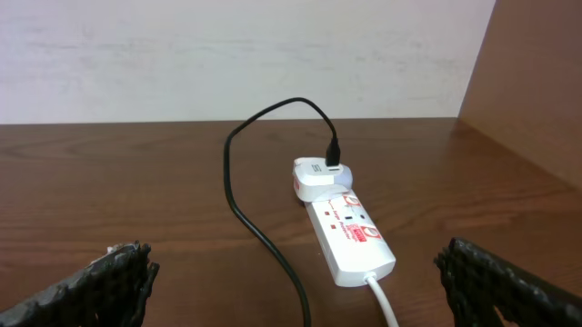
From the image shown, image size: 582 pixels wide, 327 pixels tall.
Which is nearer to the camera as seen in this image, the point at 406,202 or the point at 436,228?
the point at 436,228

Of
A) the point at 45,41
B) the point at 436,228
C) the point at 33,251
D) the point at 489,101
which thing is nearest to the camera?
the point at 33,251

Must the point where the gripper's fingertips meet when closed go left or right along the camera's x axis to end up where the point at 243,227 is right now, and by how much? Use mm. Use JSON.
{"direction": "left", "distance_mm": 52}

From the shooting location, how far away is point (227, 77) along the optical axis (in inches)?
22.21

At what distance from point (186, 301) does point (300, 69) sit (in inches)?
18.23

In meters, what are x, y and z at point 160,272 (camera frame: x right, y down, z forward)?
(-0.123, 0.106, 0.283)

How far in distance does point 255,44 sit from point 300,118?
0.179m

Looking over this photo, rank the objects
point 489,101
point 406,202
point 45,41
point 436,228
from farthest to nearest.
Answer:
point 489,101 → point 45,41 → point 406,202 → point 436,228

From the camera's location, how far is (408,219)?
376mm

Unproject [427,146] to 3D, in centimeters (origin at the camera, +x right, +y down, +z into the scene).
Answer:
(26.8, -3.0, 56.5)

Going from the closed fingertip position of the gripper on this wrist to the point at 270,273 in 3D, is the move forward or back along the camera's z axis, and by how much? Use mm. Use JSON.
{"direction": "forward", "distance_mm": 195}

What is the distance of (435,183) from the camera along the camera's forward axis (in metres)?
0.456

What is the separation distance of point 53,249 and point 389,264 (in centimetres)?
33.9

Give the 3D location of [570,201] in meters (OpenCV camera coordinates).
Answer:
(0.420, 0.058, 0.435)

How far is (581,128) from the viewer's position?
0.466 meters

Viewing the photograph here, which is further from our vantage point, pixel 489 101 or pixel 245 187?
pixel 489 101

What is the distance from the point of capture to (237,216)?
0.357 meters

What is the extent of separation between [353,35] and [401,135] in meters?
0.222

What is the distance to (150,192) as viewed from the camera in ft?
1.273

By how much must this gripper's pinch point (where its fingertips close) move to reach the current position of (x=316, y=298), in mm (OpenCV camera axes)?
(26, 90, 174)

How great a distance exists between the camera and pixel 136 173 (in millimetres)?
422

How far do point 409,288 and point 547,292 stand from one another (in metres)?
0.254

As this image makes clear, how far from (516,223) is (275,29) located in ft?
1.591

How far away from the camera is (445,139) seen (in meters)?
0.600

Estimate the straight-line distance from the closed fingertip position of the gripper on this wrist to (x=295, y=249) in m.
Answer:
0.232

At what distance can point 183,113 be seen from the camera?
580 mm

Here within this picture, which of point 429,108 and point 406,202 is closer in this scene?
point 406,202
